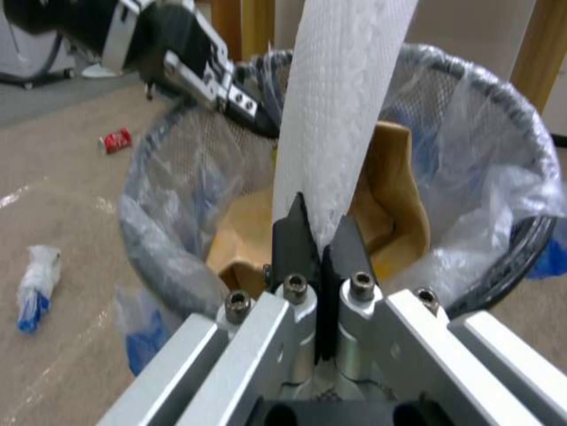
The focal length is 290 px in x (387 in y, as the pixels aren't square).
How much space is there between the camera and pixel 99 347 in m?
0.60

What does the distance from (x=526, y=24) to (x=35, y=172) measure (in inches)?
88.68

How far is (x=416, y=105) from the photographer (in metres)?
0.22

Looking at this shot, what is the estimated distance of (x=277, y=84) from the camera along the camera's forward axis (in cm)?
27.0

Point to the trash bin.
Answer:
(508, 248)

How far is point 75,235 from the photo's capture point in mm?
838

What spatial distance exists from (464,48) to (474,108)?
68.45 inches

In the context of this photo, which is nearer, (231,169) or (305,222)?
(305,222)

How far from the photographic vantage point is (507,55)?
4.953 feet

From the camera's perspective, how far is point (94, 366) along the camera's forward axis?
1.867 ft

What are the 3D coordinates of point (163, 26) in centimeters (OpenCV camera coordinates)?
(-8.5, -9.8, 20.1)

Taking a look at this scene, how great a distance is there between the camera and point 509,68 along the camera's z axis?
1518 millimetres

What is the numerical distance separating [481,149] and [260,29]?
1.56m

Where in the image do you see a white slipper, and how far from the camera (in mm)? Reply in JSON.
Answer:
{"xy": [340, 118], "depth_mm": 118}

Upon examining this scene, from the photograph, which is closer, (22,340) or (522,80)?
(22,340)

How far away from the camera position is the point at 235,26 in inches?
61.20

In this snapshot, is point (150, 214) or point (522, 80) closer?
point (150, 214)

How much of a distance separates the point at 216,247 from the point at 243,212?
4.0cm

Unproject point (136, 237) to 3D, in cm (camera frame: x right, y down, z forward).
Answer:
(-8.2, 1.0, 15.9)
